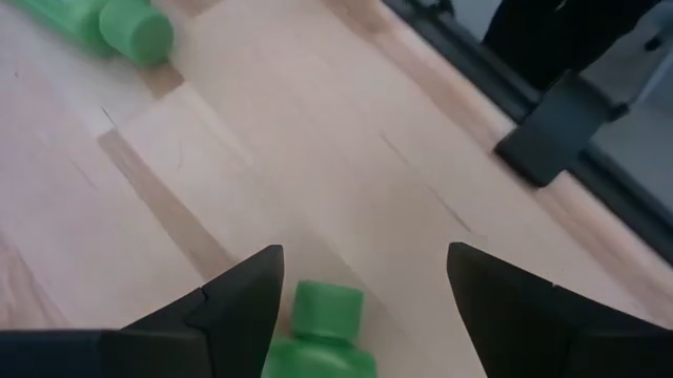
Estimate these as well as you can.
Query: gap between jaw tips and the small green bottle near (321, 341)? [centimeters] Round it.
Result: ~3 cm
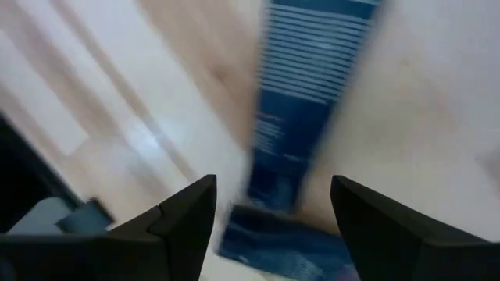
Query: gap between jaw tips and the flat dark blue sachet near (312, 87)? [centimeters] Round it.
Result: ~4 cm
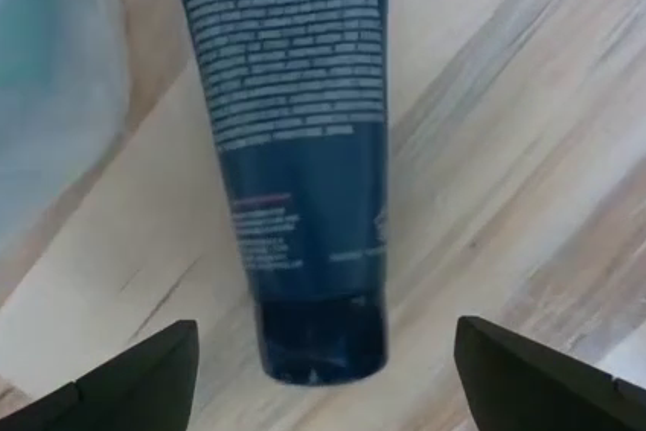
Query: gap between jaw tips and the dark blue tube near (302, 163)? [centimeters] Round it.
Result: ~4 cm
